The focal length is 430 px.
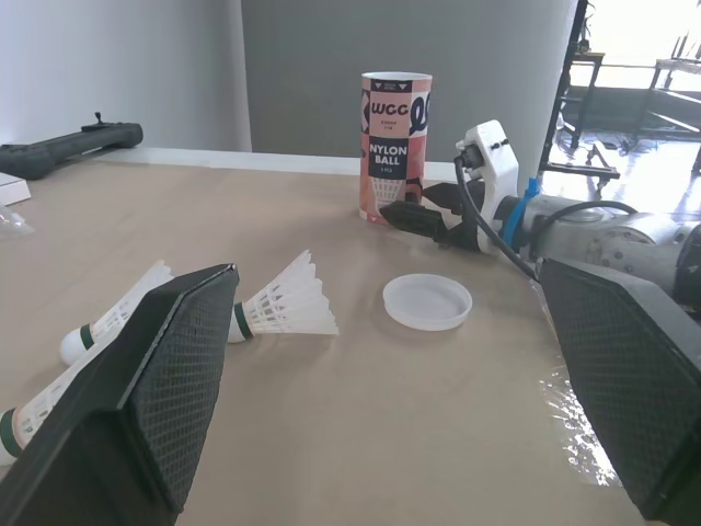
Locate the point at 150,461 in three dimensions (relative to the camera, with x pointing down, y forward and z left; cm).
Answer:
(2.9, 6.1, 2.9)

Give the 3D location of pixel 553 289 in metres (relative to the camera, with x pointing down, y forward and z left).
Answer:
(0.006, 0.095, -0.045)

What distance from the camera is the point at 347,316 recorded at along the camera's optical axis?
1.027 ft

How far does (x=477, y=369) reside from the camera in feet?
0.886

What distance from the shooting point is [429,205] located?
494mm

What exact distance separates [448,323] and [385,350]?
0.156 ft

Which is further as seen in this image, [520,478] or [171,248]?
[171,248]

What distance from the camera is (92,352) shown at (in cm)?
22.7

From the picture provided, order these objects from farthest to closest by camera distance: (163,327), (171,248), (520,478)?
(171,248), (520,478), (163,327)

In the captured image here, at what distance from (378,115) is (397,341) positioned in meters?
0.232

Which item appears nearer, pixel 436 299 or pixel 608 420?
pixel 608 420

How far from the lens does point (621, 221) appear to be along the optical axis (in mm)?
308

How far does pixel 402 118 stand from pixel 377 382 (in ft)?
0.859

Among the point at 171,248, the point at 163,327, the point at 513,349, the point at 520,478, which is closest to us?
the point at 163,327

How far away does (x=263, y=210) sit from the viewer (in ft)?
1.600

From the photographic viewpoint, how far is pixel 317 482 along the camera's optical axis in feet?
0.660

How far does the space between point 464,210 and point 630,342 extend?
0.328 m

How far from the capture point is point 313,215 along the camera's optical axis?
0.481 m

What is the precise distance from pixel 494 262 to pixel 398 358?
6.46 inches

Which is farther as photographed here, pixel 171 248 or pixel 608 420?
pixel 171 248

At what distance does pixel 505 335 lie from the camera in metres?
0.300

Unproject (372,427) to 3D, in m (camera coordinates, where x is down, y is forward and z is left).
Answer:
(0.089, 0.229, -0.011)

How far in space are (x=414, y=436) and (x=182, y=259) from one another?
0.260 m
